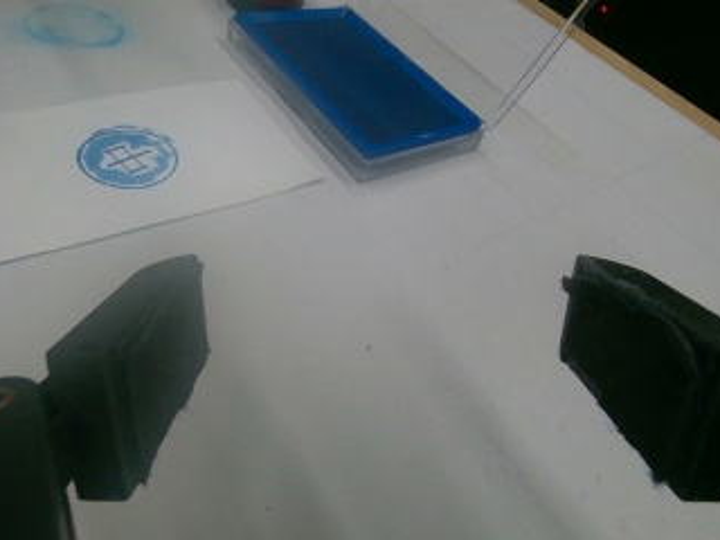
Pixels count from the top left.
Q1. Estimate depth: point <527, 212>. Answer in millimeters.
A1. 257 millimeters

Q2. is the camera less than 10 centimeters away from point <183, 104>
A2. no

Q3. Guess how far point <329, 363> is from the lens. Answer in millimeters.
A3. 169 millimeters

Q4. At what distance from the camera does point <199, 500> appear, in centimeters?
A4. 13.1 centimeters

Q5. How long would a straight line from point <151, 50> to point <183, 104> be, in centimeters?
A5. 5.1 centimeters

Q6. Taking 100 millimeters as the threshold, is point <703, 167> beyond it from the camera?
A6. yes

